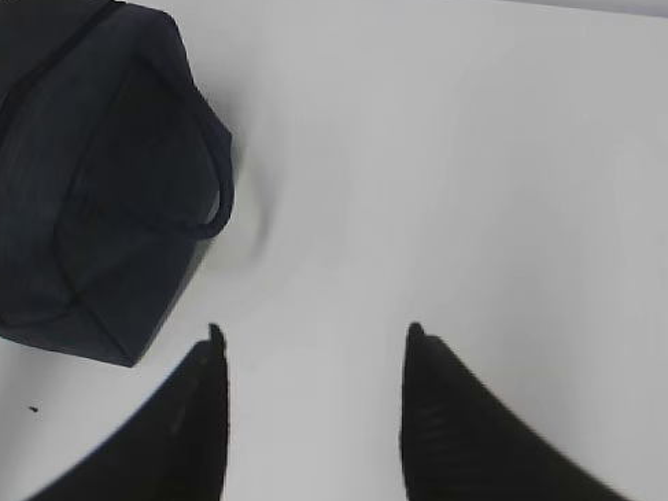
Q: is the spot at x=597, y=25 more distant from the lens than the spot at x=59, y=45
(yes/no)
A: Yes.
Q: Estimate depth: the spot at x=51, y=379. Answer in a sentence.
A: Judging by eye, the spot at x=51, y=379 is 52.1 centimeters from the camera.
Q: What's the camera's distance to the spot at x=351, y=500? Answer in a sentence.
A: The estimated depth of the spot at x=351, y=500 from the camera is 47.1 centimeters.
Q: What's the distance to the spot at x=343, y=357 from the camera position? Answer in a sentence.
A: In camera coordinates, the spot at x=343, y=357 has a depth of 52.1 centimeters.
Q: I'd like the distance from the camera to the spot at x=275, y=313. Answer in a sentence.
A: The camera sees the spot at x=275, y=313 at a depth of 54.1 centimeters.
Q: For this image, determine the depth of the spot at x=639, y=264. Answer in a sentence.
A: Relative to the camera, the spot at x=639, y=264 sits at a depth of 54.8 centimeters.
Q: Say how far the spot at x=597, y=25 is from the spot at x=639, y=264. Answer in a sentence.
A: Going straight from the spot at x=597, y=25 to the spot at x=639, y=264 covers 26.6 centimeters.
